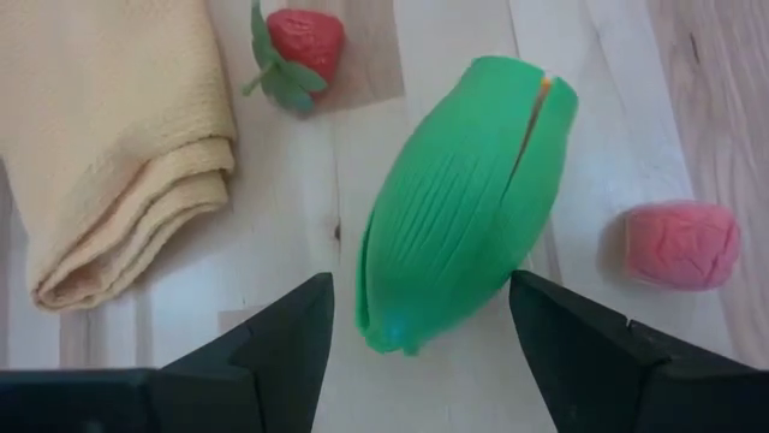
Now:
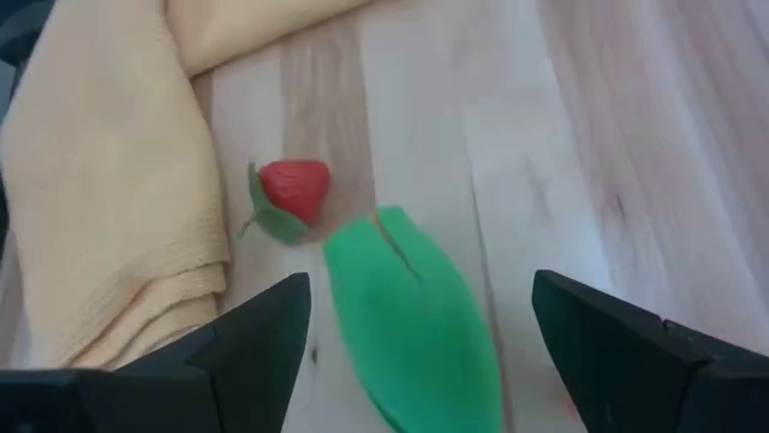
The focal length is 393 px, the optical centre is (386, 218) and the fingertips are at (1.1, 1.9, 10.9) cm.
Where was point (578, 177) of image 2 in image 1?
[643, 16]
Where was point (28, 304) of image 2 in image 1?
[14, 186]
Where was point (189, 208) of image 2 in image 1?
[185, 72]
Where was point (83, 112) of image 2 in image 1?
out of view
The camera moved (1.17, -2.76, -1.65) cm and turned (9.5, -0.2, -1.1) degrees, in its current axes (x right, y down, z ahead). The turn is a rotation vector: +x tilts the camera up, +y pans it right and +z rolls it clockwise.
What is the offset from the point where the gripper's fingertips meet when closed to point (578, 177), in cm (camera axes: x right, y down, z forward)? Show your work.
Same point in image 1: (643, 16)
Lens distortion: small
With the camera's turn undone = (643, 16) rotated by (-9.5, 0.2, 1.1) degrees = (631, 97)
Parallax in y = 97 - 177 = -80 px
Pixels from centre = 97 - 218 = -121 px
Depth = (focal length · move down - pixels from centre · move ahead) / parallax = (393 · (-2.76) - (-121) · (-1.65)) / (-80) = (-1084.68 - 199.65) / (-80) = -1284.33 / (-80) = 16.1 cm
Right of the camera = (x - centre x) · depth / focal length = (578 - 386) · 16.1 / 393 = 7.9 cm
Down from the camera = (y - centre y) · depth / focal length = (177 - 218) · 16.1 / 393 = -1.7 cm
From the fingertips = (right, down, depth) - fingertips = (7.9, -1.7, 16.1) - (1.1, 1.9, 10.9) = (6.8, -3.6, 5.2) cm
Between the fingers? no
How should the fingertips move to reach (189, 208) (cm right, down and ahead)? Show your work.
Same point in image 1: (185, 72)
Lens distortion: small
With the camera's turn undone = (185, 72) rotated by (-9.5, 0.2, 1.1) degrees = (198, 139)
Parallax in y = 139 - 208 = -69 px
Pixels from centre = 139 - 218 = -79 px
Depth = (focal length · move down - pixels from centre · move ahead) / parallax = (393 · (-2.76) - (-79) · (-1.65)) / (-69) = (-1084.68 - 130.35) / (-69) = -1215.03 / (-69) = 17.6 cm
Right of the camera = (x - centre x) · depth / focal length = (189 - 386) · 17.6 / 393 = -8.8 cm
Down from the camera = (y - centre y) · depth / focal length = (208 - 218) · 17.6 / 393 = -0.4 cm
From the fingertips = (right, down, depth) - fingertips = (-8.8, -0.4, 17.6) - (1.1, 1.9, 10.9) = (-9.9, -2.3, 6.7) cm
Between the fingers? no
